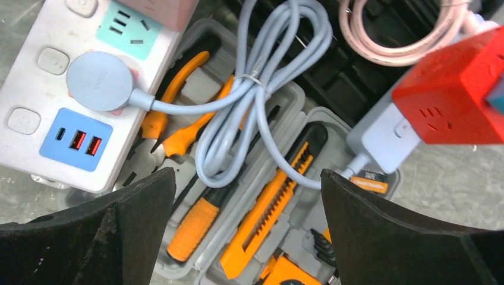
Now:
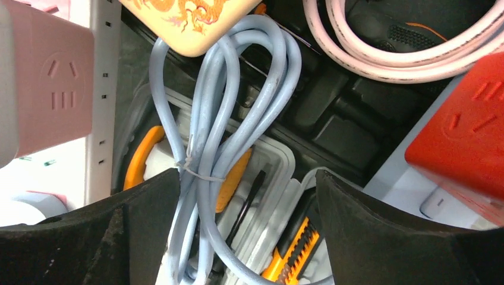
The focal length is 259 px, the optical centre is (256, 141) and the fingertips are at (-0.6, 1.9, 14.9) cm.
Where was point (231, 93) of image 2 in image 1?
[290, 37]
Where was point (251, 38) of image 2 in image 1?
[306, 11]
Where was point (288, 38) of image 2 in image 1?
[327, 19]
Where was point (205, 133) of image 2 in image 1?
[266, 59]
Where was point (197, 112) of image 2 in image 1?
[261, 44]
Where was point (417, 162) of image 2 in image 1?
[399, 95]
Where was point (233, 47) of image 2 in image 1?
[297, 10]
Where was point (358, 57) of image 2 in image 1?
[363, 45]
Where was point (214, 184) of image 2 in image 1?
[266, 95]
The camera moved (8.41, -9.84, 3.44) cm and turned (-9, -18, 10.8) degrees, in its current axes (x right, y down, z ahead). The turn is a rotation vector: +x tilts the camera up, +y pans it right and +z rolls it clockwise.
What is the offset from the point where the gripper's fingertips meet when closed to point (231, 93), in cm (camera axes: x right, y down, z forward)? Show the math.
In image 1: (290, 37)
Lens distortion: small
Corrected for the turn = (290, 37) rotated by (9, 18, -10.8) degrees = (357, -40)
Disparity in y = -40 - 93 = -133 px
Pixels from centre = -40 - 141 = -181 px
Depth = (focal length * move down - pixels from centre * move ahead) / disparity = (259 * (-9.84) - (-181) * 3.44) / (-133) = (-2548.56 - (-622.64)) / (-133) = -1925.92 / (-133) = 14.5 cm
Right of the camera = (x - centre x) * depth / focal length = (231 - 256) * 14.5 / 259 = -1.4 cm
Down from the camera = (y - centre y) * depth / focal length = (93 - 141) * 14.5 / 259 = -2.7 cm
Offset = (right, down, depth) - fingertips = (-1.4, -2.7, 14.5) - (-0.6, 1.9, 14.9) = (-0.8, -4.6, -0.4) cm
Between the fingers? no
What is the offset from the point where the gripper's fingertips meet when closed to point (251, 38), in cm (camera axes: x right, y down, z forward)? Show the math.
In image 1: (306, 11)
Lens distortion: small
Corrected for the turn = (306, 11) rotated by (9, 18, -10.8) degrees = (373, -81)
Disparity in x = 373 - 251 = 122 px
Pixels from centre = 373 - 256 = 117 px
Depth = (focal length * move right - pixels from centre * move ahead) / disparity = (259 * 8.41 - 117 * 3.44) / 122 = (2178.19 - 402.48) / 122 = 1775.71 / 122 = 14.6 cm
Right of the camera = (x - centre x) * depth / focal length = (251 - 256) * 14.6 / 259 = -0.3 cm
Down from the camera = (y - centre y) * depth / focal length = (38 - 141) * 14.6 / 259 = -5.8 cm
Offset = (right, down, depth) - fingertips = (-0.3, -5.8, 14.6) - (-0.6, 1.9, 14.9) = (0.3, -7.7, -0.3) cm
Between the fingers? no
